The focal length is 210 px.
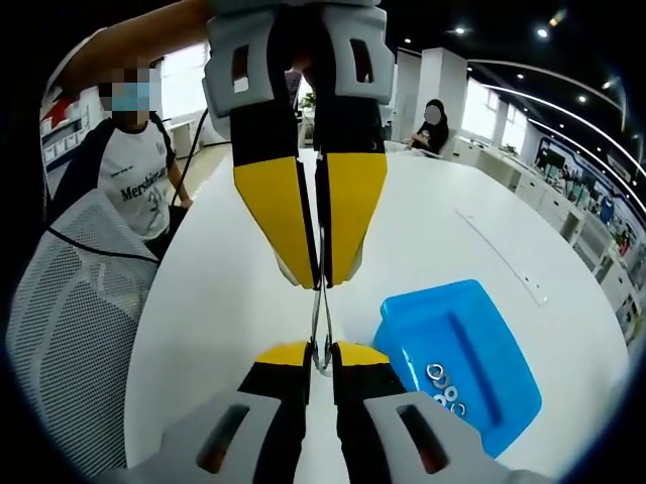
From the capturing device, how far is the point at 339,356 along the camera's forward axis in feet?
0.29

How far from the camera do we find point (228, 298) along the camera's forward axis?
215 millimetres

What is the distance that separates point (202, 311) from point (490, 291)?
377mm

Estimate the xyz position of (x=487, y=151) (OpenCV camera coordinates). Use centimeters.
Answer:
(218.5, -128.3, 205.9)

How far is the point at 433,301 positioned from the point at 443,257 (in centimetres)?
14.1

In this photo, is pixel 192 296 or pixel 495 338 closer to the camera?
pixel 495 338

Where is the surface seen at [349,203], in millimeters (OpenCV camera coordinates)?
(8, -14, 67)

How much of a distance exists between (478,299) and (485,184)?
0.75 meters

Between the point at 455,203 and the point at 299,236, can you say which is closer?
the point at 299,236

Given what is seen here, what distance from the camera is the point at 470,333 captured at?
0.18 meters

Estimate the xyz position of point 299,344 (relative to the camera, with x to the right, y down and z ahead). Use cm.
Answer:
(-1.3, 4.8, 9.7)

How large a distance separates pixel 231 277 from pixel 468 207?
1.773ft

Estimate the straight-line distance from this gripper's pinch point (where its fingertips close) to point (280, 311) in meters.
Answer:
0.10

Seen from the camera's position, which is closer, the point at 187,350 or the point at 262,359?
the point at 262,359

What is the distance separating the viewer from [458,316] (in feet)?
0.66

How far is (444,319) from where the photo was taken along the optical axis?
0.20 metres

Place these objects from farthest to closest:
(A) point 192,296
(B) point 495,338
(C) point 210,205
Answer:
(C) point 210,205, (A) point 192,296, (B) point 495,338

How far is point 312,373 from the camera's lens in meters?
0.16

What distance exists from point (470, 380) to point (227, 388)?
229 mm

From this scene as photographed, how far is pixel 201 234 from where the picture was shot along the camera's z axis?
301mm

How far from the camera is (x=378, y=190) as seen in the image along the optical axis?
6.7 centimetres

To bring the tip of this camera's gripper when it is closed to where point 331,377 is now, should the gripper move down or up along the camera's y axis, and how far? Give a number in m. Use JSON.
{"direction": "down", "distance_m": 0.051}

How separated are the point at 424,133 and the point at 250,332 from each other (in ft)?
8.13

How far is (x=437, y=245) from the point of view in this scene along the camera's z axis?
31.6cm

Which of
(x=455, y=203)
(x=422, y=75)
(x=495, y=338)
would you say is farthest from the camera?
(x=422, y=75)

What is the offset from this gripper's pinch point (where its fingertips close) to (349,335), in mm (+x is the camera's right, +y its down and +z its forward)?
(20, 24, 69)

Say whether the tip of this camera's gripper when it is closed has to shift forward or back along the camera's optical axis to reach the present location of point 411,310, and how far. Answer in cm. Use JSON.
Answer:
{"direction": "forward", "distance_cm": 5.2}
